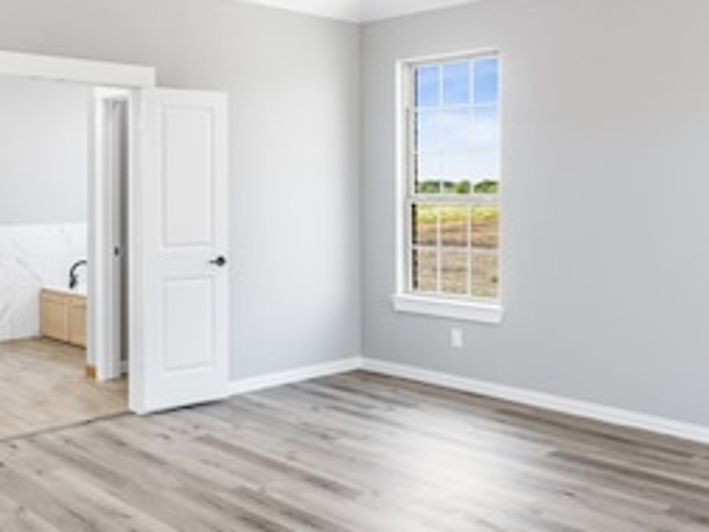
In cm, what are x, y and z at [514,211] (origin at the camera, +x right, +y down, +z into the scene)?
(103, -35, 604)

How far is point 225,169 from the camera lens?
583 centimetres

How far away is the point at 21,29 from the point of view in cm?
478

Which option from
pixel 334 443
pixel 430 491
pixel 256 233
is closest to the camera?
pixel 430 491

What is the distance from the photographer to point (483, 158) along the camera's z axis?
629 centimetres

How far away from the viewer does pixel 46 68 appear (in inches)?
192

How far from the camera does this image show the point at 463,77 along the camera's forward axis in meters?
6.41

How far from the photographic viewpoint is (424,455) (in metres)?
4.78

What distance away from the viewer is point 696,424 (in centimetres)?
525

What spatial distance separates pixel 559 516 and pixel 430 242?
10.0 ft

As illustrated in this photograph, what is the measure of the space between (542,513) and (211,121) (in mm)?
3213

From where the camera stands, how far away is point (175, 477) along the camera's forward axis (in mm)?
4297

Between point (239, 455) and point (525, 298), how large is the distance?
230cm

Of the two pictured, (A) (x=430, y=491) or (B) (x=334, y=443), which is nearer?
(A) (x=430, y=491)

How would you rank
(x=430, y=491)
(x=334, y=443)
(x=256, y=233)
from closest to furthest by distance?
(x=430, y=491) < (x=334, y=443) < (x=256, y=233)

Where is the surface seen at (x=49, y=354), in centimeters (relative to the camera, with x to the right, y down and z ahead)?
(-275, 79, 761)

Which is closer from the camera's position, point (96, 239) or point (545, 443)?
point (545, 443)

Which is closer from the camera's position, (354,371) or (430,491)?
(430,491)

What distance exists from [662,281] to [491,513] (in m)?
2.12

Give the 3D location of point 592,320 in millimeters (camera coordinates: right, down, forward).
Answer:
(1444, 347, 5676)

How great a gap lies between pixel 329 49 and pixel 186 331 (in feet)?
8.01

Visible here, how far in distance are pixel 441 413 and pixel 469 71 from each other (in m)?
2.41

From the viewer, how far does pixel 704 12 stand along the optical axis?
203 inches
